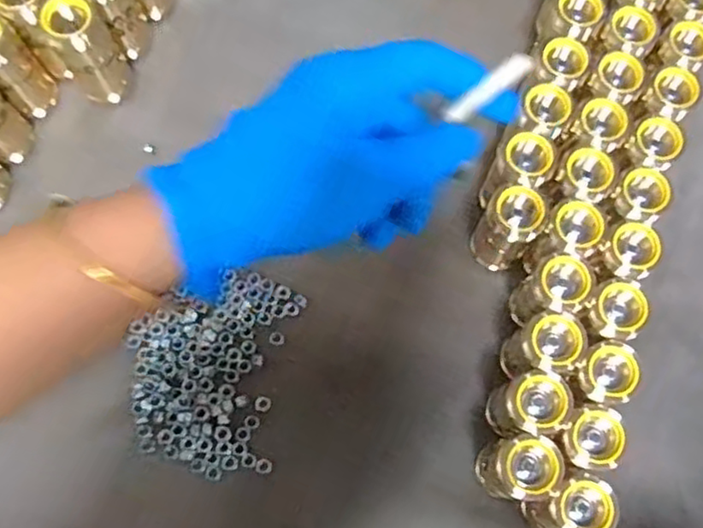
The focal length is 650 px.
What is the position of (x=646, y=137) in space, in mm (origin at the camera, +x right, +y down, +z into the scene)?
(164, -70, 352)

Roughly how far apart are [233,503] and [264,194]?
186mm

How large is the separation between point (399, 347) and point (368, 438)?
0.184 ft

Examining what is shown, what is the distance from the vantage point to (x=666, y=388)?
14.20 inches

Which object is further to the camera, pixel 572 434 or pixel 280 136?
pixel 572 434

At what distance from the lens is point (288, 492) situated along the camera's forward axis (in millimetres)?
355

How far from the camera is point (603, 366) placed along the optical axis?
1.046ft

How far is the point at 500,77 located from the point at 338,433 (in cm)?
21.2

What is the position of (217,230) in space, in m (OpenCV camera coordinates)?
(-0.048, -0.012, 0.244)

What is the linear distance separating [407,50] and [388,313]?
16.6 cm

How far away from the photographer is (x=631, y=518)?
13.42 inches

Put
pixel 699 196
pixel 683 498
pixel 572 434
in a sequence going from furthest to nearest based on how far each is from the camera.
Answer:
pixel 699 196 → pixel 683 498 → pixel 572 434

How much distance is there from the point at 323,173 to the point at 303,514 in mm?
203

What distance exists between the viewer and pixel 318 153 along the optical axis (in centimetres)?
24.9

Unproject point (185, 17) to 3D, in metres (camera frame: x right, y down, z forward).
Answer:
(-0.104, -0.155, 0.433)

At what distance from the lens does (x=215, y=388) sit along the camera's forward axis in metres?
0.361

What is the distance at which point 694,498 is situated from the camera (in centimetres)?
34.1

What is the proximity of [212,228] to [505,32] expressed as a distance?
321 millimetres

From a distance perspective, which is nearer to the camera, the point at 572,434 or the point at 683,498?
the point at 572,434

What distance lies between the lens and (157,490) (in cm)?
34.1

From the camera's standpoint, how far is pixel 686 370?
1.188 feet

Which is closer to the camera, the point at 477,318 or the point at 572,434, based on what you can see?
the point at 572,434

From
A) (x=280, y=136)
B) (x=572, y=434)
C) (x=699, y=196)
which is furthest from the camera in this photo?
(x=699, y=196)
